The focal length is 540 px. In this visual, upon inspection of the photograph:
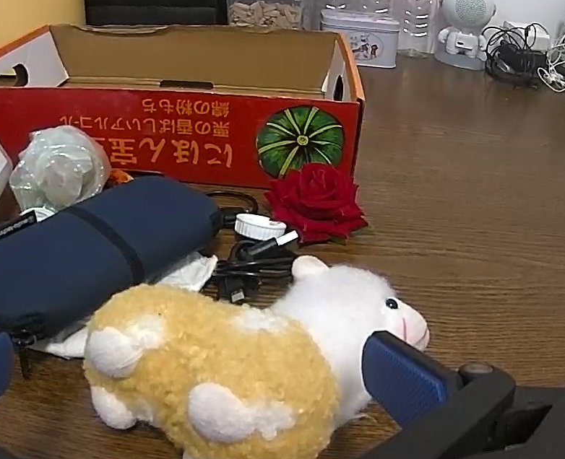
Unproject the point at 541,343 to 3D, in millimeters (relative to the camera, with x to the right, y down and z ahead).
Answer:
(142, 61, 263)

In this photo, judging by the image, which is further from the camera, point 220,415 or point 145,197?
point 145,197

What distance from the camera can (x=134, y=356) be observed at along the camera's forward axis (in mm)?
179

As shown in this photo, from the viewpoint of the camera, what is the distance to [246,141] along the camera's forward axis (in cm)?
35.6

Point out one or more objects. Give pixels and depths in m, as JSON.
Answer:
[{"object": "plush sheep", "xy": [230, 365], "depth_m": 0.166}, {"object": "table", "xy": [512, 263], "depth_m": 0.324}, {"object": "worktop", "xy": [549, 250], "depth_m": 0.340}]

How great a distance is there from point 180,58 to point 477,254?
376 millimetres

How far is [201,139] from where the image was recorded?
14.01 inches

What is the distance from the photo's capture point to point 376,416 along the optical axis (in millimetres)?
218

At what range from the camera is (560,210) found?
0.387 metres

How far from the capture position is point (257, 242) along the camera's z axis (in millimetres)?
305

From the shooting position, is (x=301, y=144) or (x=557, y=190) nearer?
(x=301, y=144)

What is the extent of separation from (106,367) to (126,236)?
0.086 m

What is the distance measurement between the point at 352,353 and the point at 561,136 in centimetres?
46.9

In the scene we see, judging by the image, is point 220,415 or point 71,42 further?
point 71,42

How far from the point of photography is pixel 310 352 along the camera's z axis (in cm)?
17.6

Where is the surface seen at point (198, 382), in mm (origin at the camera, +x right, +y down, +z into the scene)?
(-26, 49, 165)

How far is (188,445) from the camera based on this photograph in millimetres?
169
